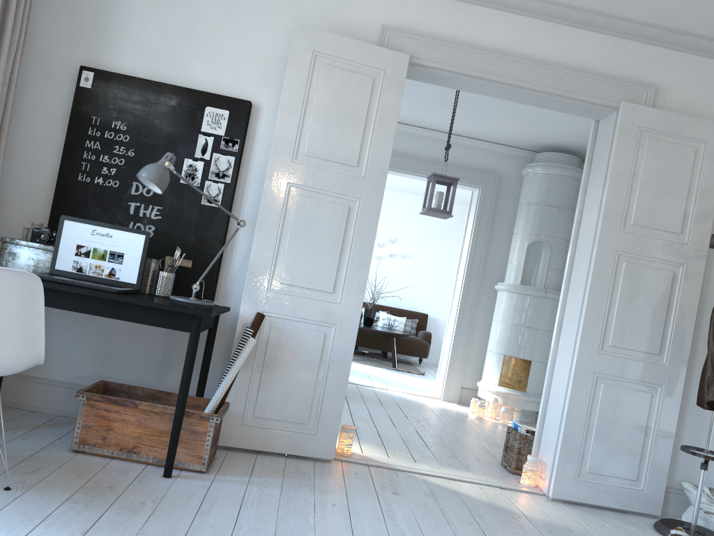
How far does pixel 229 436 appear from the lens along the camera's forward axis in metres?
3.33

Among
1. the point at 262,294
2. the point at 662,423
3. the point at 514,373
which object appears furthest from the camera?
the point at 514,373

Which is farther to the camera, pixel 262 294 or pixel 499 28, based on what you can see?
pixel 499 28

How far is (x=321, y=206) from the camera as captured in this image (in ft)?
11.2

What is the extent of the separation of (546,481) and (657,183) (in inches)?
73.7

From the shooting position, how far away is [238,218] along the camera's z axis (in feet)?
10.9

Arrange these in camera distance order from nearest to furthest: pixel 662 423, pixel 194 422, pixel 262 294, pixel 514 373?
pixel 194 422 < pixel 262 294 < pixel 662 423 < pixel 514 373

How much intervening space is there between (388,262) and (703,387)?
24.5 feet

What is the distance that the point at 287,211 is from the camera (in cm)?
338

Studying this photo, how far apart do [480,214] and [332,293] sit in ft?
11.8

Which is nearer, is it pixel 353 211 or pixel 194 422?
pixel 194 422

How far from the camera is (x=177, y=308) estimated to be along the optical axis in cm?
272

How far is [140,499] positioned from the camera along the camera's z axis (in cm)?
246

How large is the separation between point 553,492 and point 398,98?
7.93 feet

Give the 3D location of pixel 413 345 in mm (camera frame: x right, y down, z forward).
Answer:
(877, 1038, 9663)

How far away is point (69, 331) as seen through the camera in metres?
3.43

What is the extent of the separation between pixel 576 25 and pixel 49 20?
119 inches

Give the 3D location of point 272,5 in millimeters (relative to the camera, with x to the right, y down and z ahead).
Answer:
(-484, -1565, 3532)

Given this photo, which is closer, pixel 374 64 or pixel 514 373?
pixel 374 64

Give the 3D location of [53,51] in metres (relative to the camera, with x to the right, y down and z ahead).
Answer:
(-1.69, -1.26, 3.44)

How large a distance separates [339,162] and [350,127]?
0.68 feet

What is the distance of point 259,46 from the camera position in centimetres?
352

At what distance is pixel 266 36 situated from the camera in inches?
139
